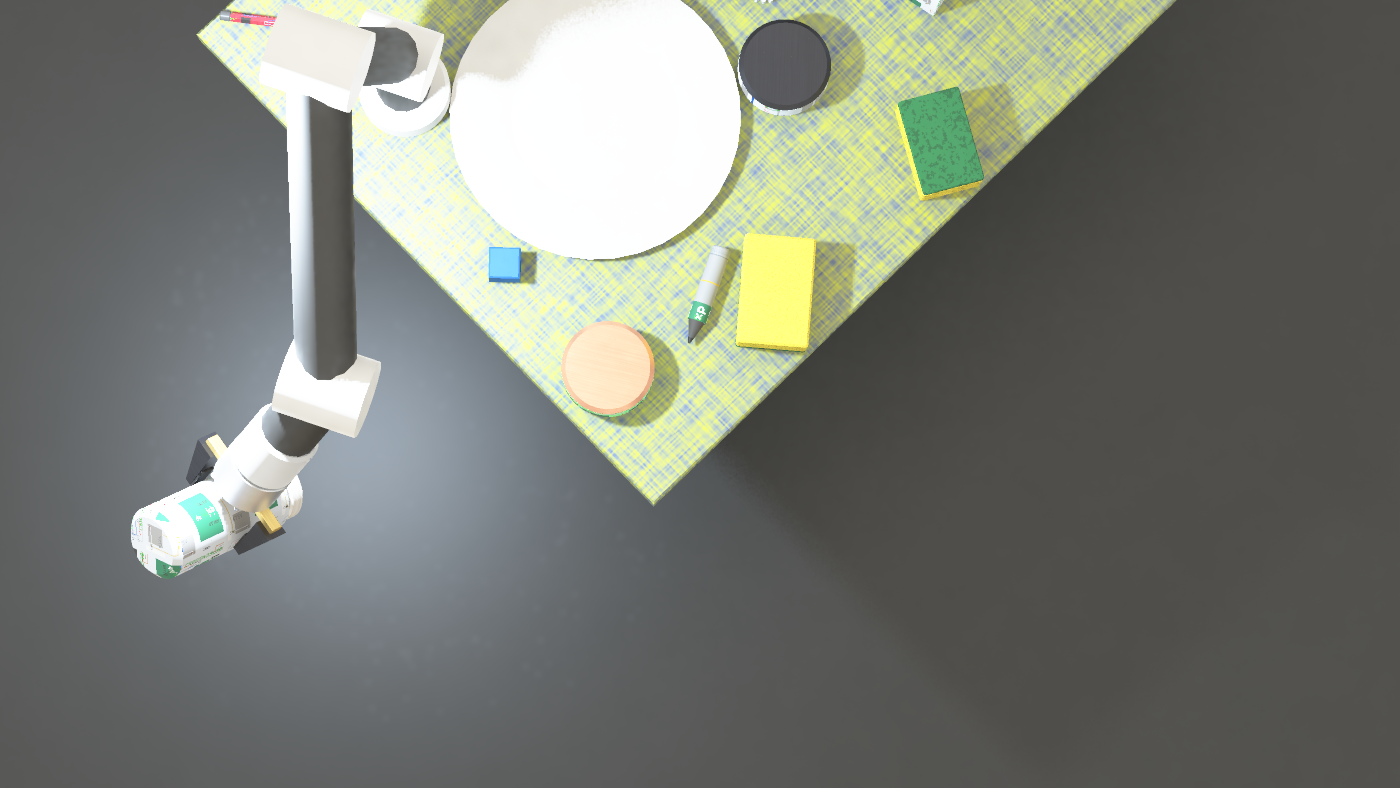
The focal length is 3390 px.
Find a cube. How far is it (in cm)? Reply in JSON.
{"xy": [504, 264], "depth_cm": 308.5}
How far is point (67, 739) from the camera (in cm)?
367.2
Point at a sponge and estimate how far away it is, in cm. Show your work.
Position in the image: (775, 292)
Edges: (771, 349), (780, 236)
Span in the image = √((780 - 771)² + (349 - 236)²) = 113 px
Physical span ≈ 10.4 cm
Distance = focal length · physical span / span in the image = 3390 · 10.4 / 113 = 312.0 cm
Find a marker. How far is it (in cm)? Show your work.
Position in the image: (707, 290)
Edges: (689, 343), (722, 247)
Span in the image = √((722 - 689)² + (343 - 247)²) = 102 px
Physical span ≈ 9.3 cm
Distance = focal length · physical span / span in the image = 3390 · 9.3 / 102 = 309.1 cm
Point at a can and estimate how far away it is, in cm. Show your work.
Position in the image: (784, 67)
Edges: (784, 19), (784, 115)
Span in the image = 115 - 19 = 96 px
Physical span ≈ 8.9 cm
Distance = focal length · physical span / span in the image = 3390 · 8.9 / 96 = 314.3 cm
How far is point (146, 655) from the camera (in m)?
3.684
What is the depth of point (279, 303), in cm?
373.1
